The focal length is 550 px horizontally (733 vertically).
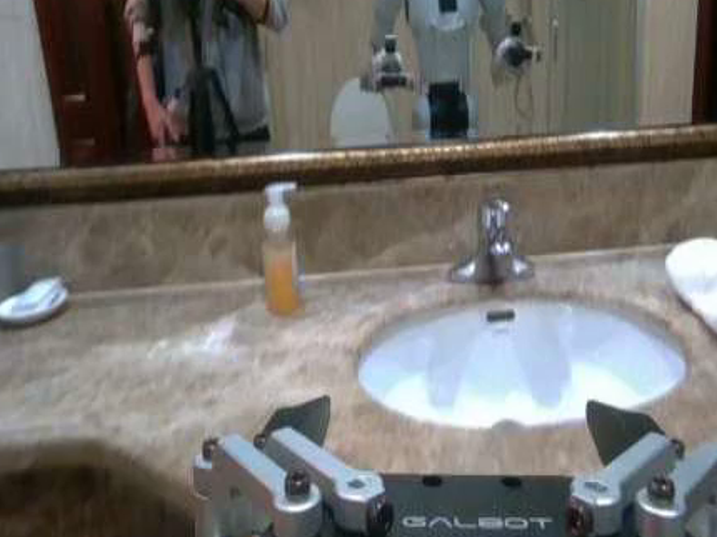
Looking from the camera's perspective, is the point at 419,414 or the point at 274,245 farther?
the point at 274,245

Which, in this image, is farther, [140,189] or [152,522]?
[140,189]

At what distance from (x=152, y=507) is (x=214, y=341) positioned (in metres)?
0.194

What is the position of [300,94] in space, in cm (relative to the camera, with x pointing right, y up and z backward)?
(-33.4, 78.8, -327.6)

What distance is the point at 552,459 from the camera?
0.525 meters

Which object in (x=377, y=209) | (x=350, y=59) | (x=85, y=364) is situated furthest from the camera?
(x=350, y=59)

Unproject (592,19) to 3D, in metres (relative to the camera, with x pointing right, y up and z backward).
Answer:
(1.308, 1.048, -2.822)

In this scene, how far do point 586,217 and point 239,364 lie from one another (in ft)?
2.064

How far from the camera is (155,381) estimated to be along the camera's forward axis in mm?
760

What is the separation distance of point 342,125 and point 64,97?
1.282 m

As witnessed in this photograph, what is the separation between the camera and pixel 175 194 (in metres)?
0.995

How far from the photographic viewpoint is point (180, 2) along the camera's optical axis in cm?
186.0

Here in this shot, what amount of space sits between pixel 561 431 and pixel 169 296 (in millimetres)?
711

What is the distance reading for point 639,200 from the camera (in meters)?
0.935

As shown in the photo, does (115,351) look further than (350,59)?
No

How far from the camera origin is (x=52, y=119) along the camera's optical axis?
1.542 m

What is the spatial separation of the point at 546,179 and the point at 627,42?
6.329ft

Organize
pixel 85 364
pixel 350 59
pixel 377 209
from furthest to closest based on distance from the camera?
pixel 350 59
pixel 377 209
pixel 85 364

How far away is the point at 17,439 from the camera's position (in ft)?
2.275

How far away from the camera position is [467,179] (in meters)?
0.950

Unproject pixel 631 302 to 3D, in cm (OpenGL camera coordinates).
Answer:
(42.4, -4.0, -79.2)

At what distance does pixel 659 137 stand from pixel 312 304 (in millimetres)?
655

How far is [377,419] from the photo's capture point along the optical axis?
0.627m
